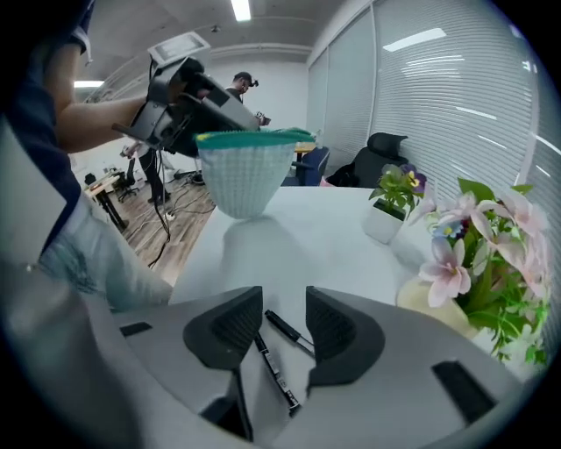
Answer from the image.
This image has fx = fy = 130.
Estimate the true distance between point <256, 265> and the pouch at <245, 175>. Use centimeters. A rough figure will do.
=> 13 cm
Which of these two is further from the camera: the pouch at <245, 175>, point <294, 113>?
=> Point <294, 113>
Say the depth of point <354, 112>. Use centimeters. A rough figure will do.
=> 102 cm
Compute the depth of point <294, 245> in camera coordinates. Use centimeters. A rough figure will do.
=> 23 cm
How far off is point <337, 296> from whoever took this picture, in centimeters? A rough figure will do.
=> 8 cm
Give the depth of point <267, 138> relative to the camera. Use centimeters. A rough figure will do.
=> 14 cm
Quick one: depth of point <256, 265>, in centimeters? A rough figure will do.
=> 20 cm
